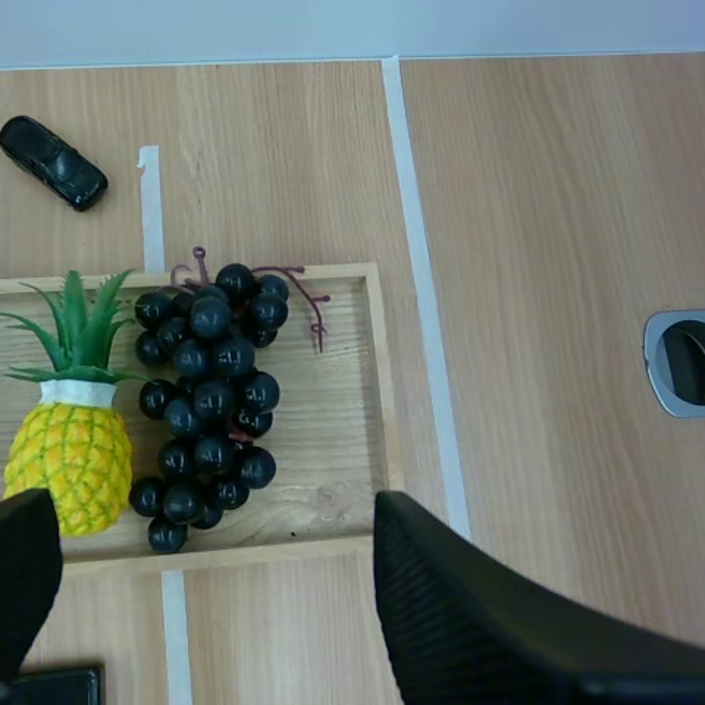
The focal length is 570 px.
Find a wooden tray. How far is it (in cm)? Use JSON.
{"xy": [332, 436], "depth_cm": 32.5}
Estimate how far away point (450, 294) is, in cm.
35.5
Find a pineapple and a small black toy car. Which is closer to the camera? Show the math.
Pineapple: pixel (72, 451), depth ≈ 25.9 cm
Small black toy car: pixel (27, 140), depth ≈ 33.1 cm
Depths: 25.9 < 33.1
Closer to the camera: pineapple
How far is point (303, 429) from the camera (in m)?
0.325
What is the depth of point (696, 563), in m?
0.335
